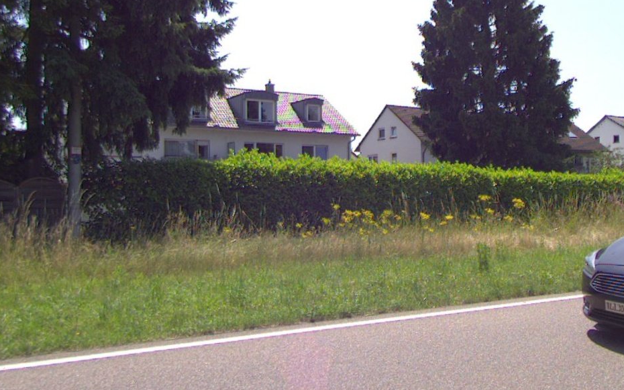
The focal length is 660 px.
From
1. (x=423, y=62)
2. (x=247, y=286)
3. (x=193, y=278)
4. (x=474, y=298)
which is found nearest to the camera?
(x=474, y=298)

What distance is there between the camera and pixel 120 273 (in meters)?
9.33

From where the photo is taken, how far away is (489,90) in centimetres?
3266

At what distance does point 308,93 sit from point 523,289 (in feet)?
146

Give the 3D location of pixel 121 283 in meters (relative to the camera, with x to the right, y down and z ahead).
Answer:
(-2.46, 1.10, 8.67)

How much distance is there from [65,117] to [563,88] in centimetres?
2499

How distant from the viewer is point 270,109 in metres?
49.8

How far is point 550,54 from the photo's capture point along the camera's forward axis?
34.2m

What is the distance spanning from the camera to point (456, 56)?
110 feet

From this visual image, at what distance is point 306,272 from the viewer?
977 centimetres

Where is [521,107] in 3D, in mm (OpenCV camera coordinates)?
(10767, -4332, 33482)

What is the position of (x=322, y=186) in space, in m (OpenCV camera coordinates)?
(0.31, -0.25, 19.43)

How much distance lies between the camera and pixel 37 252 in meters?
9.59

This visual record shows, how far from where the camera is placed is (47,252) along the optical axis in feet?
32.0

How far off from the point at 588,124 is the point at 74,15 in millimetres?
72018

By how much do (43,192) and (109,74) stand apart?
374 centimetres

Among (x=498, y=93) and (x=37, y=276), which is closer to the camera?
(x=37, y=276)

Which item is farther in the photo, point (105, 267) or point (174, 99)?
point (174, 99)

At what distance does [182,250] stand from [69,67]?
5382mm

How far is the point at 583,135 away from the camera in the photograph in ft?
225

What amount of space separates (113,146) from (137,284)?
42.8 feet

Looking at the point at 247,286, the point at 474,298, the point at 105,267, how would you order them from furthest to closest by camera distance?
the point at 105,267 > the point at 247,286 > the point at 474,298

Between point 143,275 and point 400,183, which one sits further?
point 400,183
